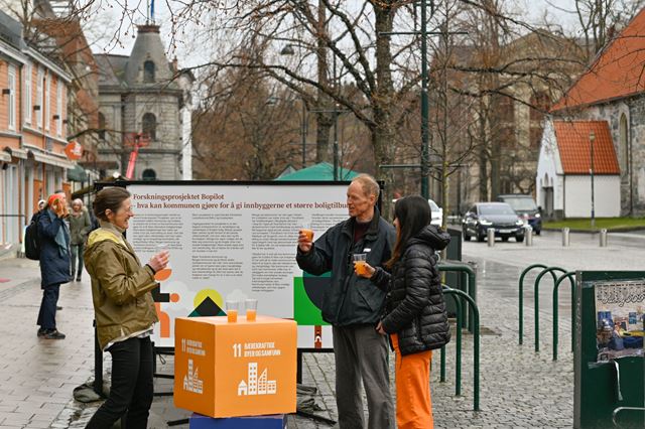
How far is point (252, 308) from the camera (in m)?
6.71
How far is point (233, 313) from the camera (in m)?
6.58
